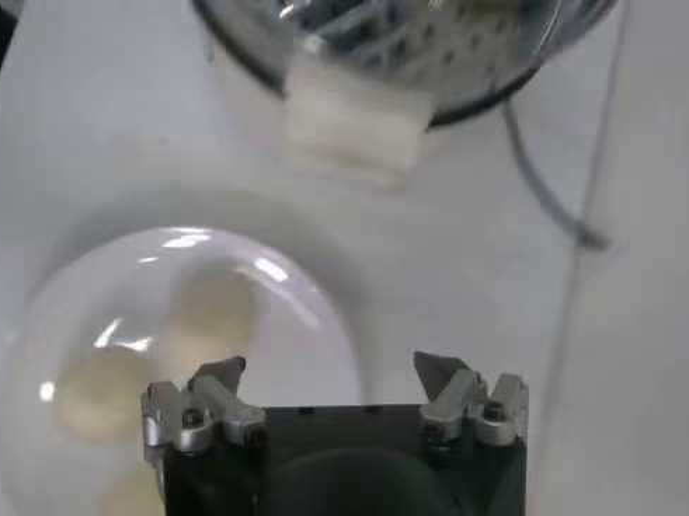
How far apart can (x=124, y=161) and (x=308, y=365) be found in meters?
0.257

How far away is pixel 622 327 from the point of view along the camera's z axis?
50.4 cm

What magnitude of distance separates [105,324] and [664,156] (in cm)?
61.1

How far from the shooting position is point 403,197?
18.60 inches

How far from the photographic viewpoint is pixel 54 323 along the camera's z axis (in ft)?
1.255

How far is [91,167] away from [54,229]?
0.066 m

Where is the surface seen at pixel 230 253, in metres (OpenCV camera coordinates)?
(-0.103, -0.004, 0.414)

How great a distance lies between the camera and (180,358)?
41.2 centimetres

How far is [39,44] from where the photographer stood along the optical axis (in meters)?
0.419

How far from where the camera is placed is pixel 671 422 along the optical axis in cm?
50.4

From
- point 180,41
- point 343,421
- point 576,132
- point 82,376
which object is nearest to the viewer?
point 343,421

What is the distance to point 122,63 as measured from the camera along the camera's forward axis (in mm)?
432

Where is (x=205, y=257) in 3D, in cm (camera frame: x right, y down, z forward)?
(-12.6, -0.1, 41.3)

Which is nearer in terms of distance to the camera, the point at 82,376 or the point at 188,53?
the point at 82,376

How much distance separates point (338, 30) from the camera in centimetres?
32.2

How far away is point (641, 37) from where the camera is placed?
54.5 cm

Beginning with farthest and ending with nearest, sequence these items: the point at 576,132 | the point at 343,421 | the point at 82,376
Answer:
the point at 576,132, the point at 82,376, the point at 343,421

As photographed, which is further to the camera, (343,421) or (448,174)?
(448,174)

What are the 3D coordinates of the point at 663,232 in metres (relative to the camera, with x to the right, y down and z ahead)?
(0.349, -0.028, 0.525)

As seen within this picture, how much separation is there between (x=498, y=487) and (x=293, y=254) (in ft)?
1.103

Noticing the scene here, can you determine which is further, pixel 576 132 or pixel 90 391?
pixel 576 132

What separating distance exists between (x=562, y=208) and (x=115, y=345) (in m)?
0.467

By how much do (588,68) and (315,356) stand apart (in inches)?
17.15
